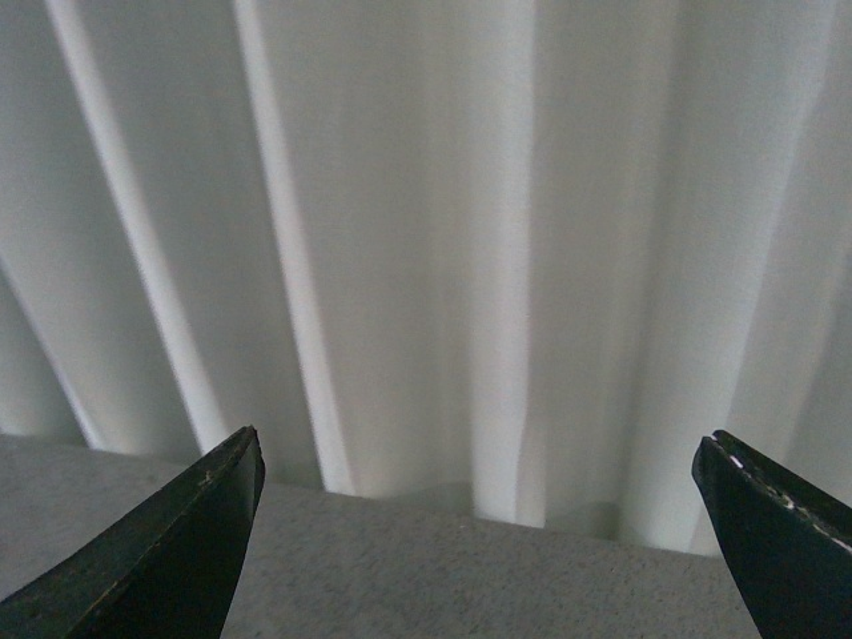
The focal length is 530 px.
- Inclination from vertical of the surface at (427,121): 7°
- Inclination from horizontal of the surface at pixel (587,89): 89°
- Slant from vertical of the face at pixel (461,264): 3°
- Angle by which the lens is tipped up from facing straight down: 64°
